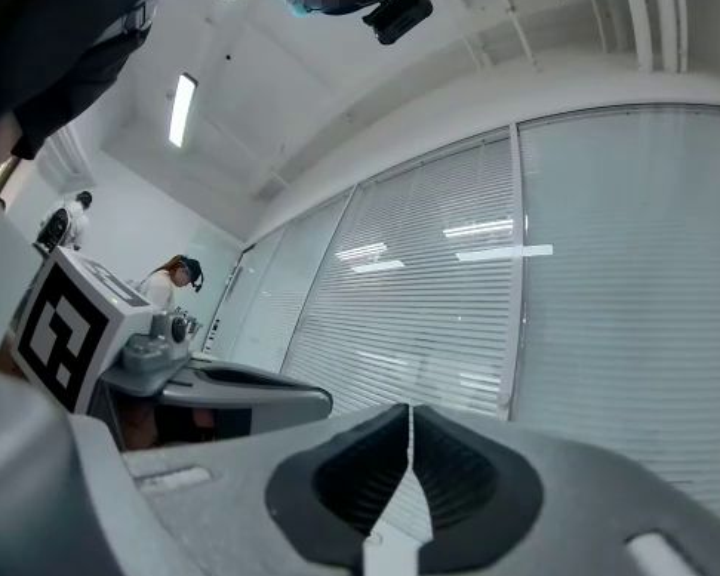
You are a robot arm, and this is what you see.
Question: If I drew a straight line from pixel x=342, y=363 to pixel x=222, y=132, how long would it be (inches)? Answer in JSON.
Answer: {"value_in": 154.8}

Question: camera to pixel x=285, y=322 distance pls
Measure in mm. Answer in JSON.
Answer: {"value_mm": 1398}

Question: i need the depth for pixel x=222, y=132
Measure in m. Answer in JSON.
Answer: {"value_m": 2.896}

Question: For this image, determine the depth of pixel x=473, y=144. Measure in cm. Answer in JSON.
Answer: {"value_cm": 97.3}

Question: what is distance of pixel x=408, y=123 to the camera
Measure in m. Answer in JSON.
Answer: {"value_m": 1.648}

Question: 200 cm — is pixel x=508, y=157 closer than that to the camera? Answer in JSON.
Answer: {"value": true}

